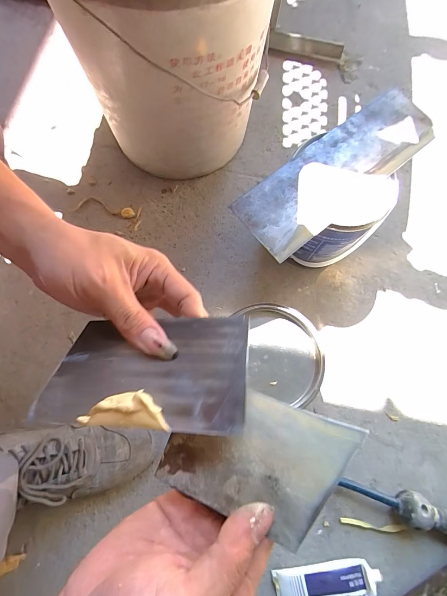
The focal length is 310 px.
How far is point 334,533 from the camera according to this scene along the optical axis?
44.1 centimetres

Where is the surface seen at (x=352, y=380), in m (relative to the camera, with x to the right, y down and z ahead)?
(0.211, 0.136, 0.502)

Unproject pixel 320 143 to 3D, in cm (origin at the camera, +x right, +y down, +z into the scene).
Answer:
(13.5, -21.6, 42.6)

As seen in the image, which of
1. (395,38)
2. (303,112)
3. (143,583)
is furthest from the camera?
(395,38)

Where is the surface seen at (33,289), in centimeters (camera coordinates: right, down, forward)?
(-33.5, -1.5, 53.7)

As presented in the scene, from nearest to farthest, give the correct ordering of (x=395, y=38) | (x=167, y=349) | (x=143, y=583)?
(x=143, y=583) → (x=167, y=349) → (x=395, y=38)

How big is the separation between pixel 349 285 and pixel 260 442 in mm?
420

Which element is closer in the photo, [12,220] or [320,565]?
[12,220]

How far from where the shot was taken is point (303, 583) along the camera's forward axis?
1.365ft

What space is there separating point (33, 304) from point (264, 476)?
498 mm

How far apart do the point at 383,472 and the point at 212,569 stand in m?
0.423

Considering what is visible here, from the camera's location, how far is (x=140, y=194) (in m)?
0.565

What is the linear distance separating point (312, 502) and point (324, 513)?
35.6 centimetres

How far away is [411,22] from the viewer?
29.45 inches

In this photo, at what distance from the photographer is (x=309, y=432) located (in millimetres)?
187

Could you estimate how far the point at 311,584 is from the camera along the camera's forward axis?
415 mm

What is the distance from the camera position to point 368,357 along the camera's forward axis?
0.513m

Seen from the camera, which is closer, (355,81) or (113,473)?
(113,473)

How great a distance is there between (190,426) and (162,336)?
6.0 centimetres

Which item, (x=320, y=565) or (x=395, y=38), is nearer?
(x=320, y=565)

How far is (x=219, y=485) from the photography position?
0.622ft

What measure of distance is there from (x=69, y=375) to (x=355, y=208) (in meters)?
0.375

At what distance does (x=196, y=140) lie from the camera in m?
0.483
